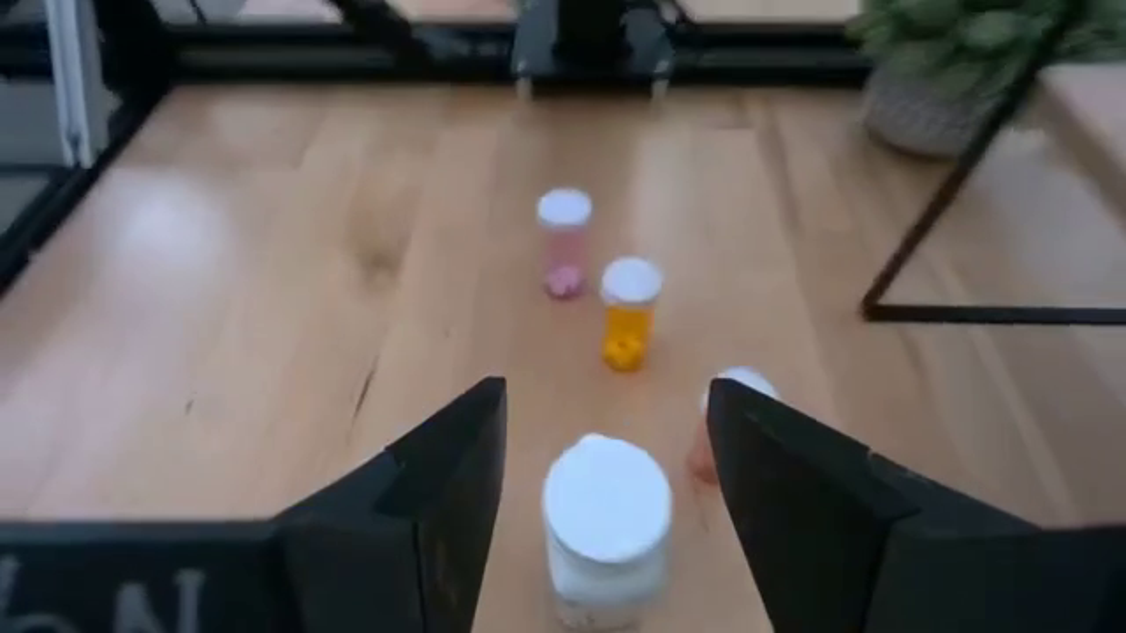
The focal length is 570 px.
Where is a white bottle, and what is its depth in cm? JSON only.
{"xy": [607, 493], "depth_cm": 17.2}
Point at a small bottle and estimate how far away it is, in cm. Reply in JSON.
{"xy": [565, 203], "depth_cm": 28.5}
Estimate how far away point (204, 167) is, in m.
0.414
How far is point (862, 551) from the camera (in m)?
0.063
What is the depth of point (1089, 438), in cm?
26.9
